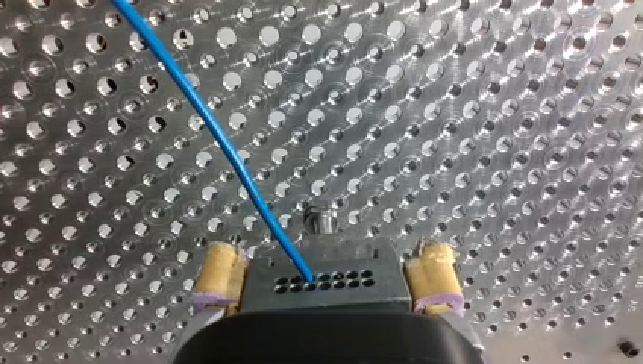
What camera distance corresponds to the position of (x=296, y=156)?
24.2 cm

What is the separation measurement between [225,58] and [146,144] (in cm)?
6.1

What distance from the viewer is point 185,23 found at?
20.9 centimetres

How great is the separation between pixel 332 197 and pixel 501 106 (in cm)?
10.0

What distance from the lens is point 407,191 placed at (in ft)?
0.836

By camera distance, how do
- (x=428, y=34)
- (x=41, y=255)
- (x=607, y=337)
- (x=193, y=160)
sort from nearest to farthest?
(x=428, y=34) → (x=193, y=160) → (x=41, y=255) → (x=607, y=337)

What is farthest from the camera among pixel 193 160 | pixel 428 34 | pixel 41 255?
pixel 41 255

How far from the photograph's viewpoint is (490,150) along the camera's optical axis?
0.246 meters

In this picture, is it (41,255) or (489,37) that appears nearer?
(489,37)

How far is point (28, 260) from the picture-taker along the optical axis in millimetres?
261

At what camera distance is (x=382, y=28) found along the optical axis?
21.5 cm

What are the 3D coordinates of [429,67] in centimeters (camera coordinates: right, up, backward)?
(5.2, 6.2, -22.4)

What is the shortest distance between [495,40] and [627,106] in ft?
0.274

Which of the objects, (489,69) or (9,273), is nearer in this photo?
(489,69)

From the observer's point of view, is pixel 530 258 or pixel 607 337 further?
pixel 607 337

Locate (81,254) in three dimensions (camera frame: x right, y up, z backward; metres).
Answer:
(-0.138, -0.034, -0.261)

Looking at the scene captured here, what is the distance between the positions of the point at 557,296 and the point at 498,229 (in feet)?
0.229

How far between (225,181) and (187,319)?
9.9cm

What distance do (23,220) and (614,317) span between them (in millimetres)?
369

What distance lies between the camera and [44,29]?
0.681 feet

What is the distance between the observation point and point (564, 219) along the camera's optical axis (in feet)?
0.881

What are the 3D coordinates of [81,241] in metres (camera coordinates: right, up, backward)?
(-0.136, -0.026, -0.258)

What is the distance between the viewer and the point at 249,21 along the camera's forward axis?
21.1 centimetres
